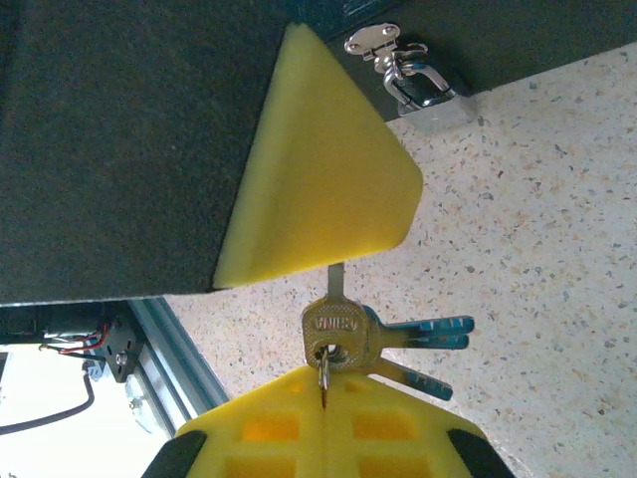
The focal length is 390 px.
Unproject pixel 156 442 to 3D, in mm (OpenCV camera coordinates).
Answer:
(-161, 196, 380)

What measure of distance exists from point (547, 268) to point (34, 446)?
2.634 feet

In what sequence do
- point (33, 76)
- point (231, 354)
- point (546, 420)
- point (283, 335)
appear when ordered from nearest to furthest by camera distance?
point (33, 76), point (546, 420), point (283, 335), point (231, 354)

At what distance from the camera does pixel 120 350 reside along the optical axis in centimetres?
42.5

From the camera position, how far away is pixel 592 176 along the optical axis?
163 millimetres

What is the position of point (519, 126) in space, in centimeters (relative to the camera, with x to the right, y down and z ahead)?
(9.4, -5.5, 18.3)

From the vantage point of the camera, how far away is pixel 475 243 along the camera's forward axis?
193 mm

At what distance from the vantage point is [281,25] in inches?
1.82

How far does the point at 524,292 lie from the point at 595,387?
0.046 m

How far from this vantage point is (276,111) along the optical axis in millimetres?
48

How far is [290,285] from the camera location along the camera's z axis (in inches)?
10.80

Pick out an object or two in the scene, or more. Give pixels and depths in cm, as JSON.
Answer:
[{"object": "speckled beige table", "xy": [537, 249], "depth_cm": 17.4}]

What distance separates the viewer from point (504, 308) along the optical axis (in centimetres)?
18.2

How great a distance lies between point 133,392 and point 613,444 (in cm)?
41.5

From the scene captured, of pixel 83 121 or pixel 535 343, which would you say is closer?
pixel 83 121

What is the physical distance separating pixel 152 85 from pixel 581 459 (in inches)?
7.88

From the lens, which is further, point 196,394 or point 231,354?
point 196,394

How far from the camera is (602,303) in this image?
157mm
